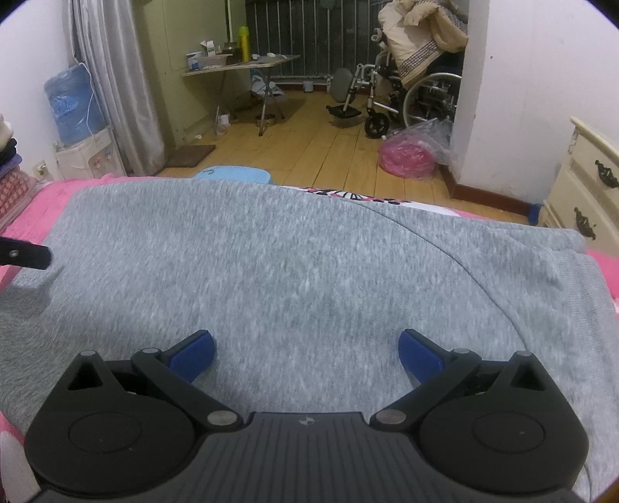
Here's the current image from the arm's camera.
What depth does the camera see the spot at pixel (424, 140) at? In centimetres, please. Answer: 115.4 centimetres, roughly.
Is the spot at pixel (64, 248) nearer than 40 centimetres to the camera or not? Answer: Yes
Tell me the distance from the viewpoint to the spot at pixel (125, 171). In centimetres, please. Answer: I'd say 127.5 centimetres.
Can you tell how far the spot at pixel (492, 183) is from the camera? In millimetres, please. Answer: It's 1007 millimetres away.
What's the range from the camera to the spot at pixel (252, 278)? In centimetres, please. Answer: The depth is 15.4 centimetres.
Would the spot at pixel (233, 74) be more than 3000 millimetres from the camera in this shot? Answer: No
